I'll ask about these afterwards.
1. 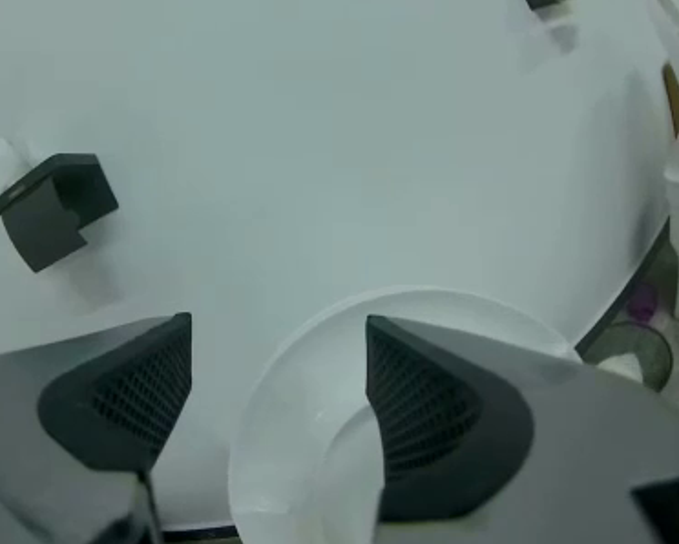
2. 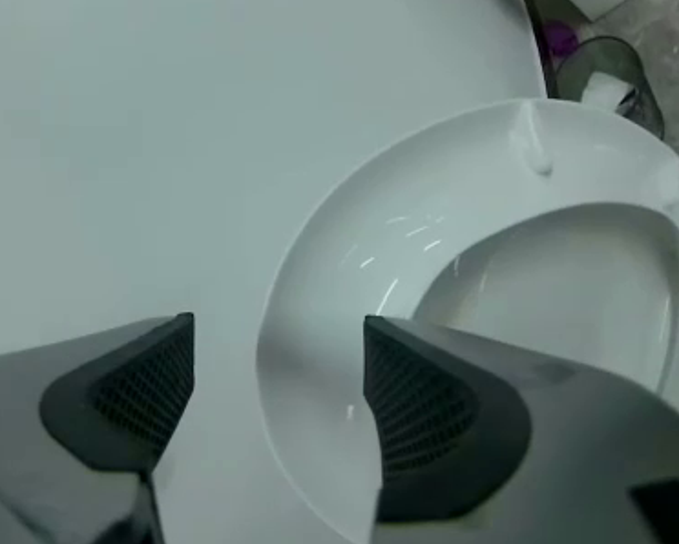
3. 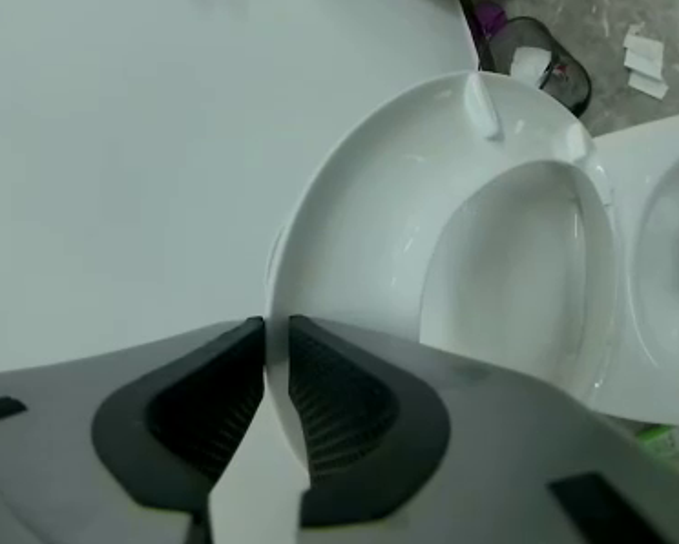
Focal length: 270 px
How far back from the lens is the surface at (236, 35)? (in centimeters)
47.0 cm
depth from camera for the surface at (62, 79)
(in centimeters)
31.7 cm
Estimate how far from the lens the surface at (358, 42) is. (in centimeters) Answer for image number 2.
44.0 cm
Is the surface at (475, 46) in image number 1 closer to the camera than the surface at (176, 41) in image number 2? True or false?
False
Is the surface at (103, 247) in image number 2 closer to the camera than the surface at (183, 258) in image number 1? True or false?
True
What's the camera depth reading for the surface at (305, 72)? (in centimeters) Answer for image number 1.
37.2 cm
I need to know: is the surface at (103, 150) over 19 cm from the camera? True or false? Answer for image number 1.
True
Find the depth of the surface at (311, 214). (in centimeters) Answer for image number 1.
45.9 cm
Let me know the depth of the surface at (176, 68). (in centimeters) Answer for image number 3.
42.5 cm
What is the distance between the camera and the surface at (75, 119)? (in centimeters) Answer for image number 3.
35.0 cm
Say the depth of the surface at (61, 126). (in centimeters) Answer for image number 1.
28.5 cm
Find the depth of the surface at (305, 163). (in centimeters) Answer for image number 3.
55.9 cm
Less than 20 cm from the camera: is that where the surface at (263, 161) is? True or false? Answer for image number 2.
False
